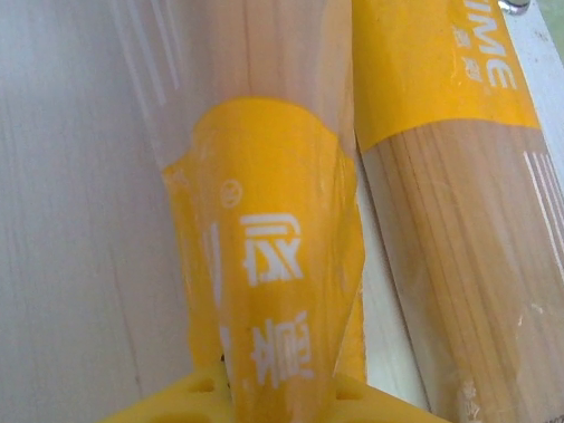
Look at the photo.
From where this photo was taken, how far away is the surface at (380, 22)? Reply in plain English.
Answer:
The range from the camera to the surface at (380, 22) is 16.1 cm.
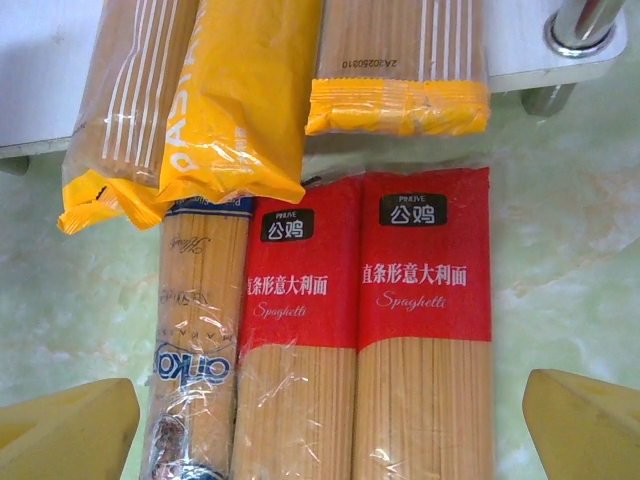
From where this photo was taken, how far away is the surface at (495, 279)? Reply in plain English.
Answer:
The range from the camera to the surface at (495, 279) is 24.0 cm.
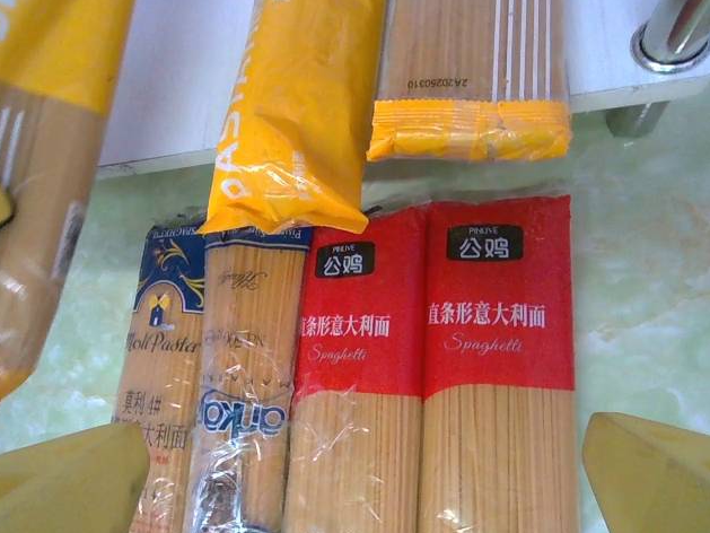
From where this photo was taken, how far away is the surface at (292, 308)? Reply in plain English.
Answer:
The range from the camera to the surface at (292, 308) is 26.6 cm.
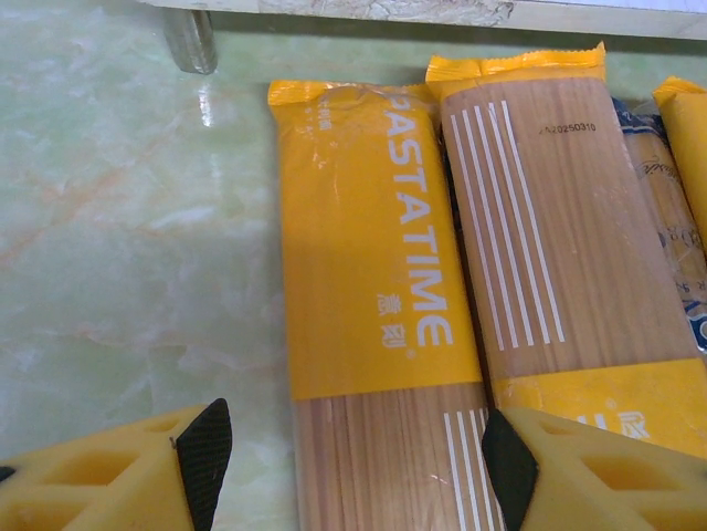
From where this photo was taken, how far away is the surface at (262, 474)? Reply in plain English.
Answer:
The range from the camera to the surface at (262, 474) is 17.6 cm.
